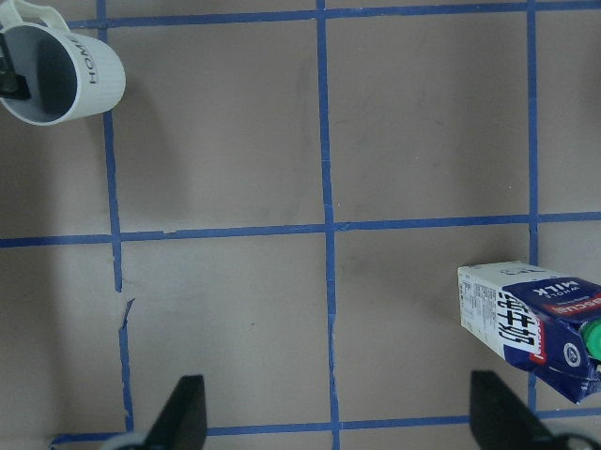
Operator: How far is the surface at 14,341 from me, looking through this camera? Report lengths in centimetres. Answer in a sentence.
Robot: I'd say 50.8 cm.
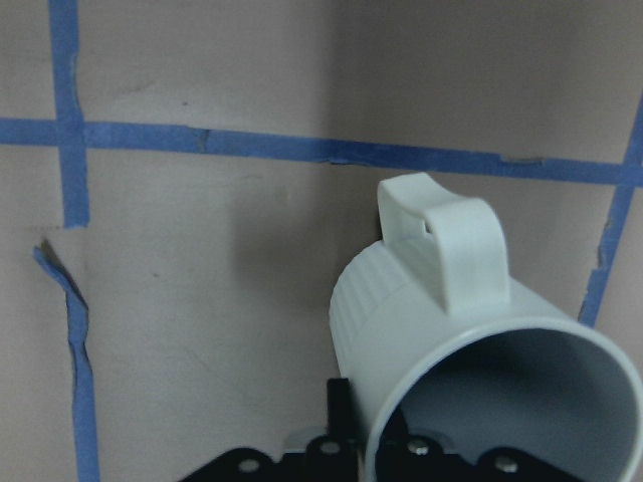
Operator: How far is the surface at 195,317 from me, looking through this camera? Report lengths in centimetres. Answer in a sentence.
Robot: I'd say 20.7 cm.
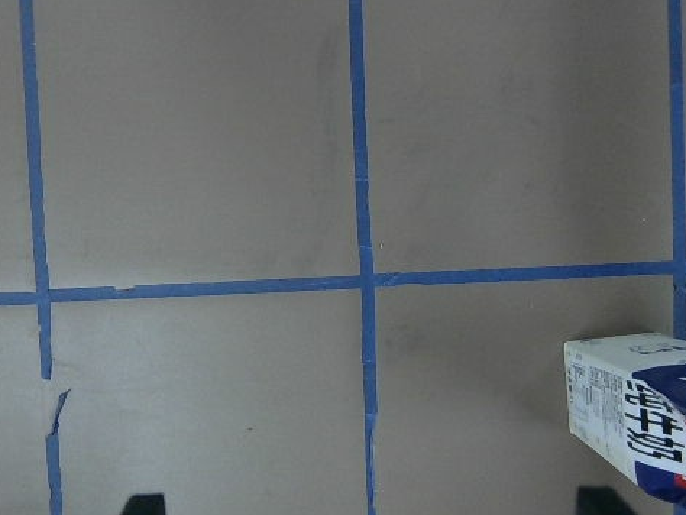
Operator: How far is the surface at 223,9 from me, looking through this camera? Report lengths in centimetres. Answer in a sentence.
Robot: I'd say 49.1 cm.
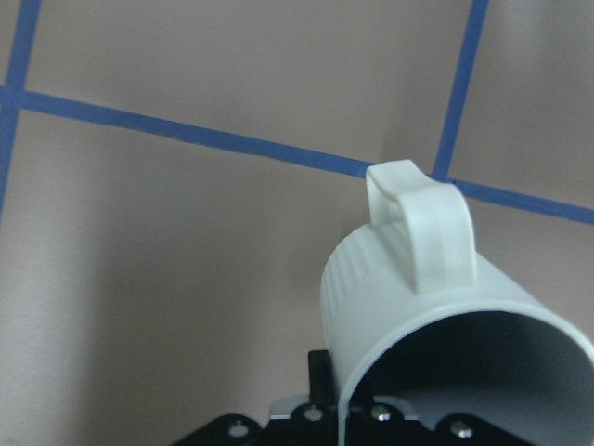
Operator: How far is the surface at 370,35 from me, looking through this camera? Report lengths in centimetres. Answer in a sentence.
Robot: I'd say 24.4 cm.
